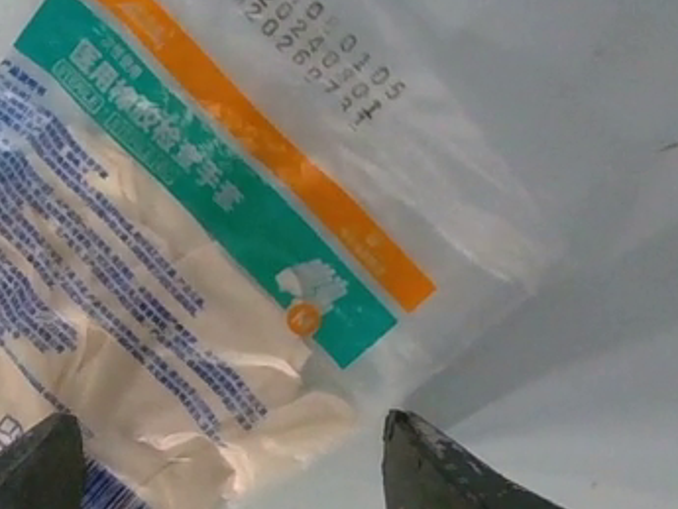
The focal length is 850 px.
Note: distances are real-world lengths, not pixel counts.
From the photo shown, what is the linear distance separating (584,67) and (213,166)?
0.059m

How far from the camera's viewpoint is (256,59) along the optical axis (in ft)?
0.462

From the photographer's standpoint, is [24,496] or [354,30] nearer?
[24,496]

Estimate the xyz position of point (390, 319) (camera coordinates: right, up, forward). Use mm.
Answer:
(8, -11, 146)

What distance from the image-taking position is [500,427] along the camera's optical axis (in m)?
0.148

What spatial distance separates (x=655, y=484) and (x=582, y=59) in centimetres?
7.1

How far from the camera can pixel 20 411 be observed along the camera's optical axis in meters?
0.152

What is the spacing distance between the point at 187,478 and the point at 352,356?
3.9 cm

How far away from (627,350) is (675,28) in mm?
49

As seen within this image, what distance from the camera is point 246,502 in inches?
6.26

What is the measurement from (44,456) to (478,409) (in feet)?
0.242

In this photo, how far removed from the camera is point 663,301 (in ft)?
0.457

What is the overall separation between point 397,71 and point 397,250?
0.029 m

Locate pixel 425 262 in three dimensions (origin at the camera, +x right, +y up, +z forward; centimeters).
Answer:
(1.4, -0.2, 14.4)

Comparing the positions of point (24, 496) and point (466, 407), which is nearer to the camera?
point (24, 496)

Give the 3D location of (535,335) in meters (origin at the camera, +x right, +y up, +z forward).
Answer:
(0.032, -0.014, 0.144)

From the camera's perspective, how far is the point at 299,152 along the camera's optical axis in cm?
14.2

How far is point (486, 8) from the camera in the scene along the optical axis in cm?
13.4

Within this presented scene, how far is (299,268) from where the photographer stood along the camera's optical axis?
14.4cm

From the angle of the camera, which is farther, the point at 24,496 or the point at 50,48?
the point at 50,48

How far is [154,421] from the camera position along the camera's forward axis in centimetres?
14.9
